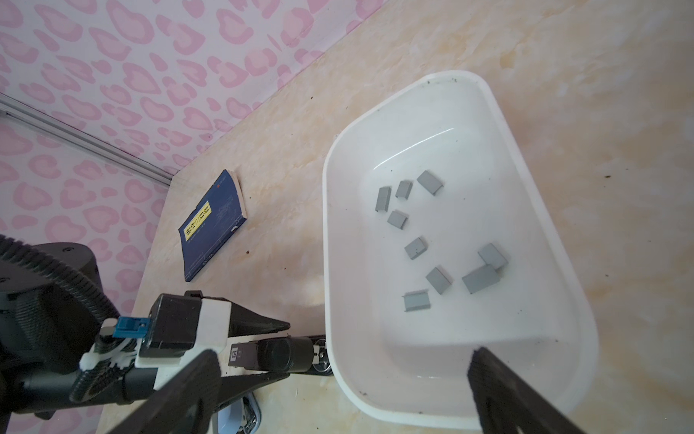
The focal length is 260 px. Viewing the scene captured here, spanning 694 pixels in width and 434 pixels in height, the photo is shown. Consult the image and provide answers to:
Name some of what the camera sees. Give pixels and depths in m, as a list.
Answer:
- white tray (328, 224): 0.245 m
- staples (415, 247): 0.249 m

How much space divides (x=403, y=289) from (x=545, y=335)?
0.349ft

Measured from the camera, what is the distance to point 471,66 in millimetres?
290

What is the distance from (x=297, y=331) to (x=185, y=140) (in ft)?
2.19

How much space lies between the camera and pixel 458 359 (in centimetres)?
20.2

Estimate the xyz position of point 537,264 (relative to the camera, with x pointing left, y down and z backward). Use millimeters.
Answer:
(-138, 32, -189)

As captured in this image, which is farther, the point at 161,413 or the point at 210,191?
the point at 210,191

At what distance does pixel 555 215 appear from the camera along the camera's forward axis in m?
0.20

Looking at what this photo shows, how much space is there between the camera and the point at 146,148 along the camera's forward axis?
0.75 m

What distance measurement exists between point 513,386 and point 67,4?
0.77m

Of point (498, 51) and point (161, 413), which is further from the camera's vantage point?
point (498, 51)

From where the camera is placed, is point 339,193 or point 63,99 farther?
point 63,99

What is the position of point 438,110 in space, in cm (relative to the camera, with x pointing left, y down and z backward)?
(-9.0, -9.8, -25.4)

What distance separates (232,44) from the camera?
0.51 m

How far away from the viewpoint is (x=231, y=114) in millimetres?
653

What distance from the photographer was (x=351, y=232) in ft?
0.88

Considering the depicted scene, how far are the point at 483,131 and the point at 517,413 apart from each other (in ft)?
0.73

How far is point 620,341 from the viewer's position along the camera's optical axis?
158mm
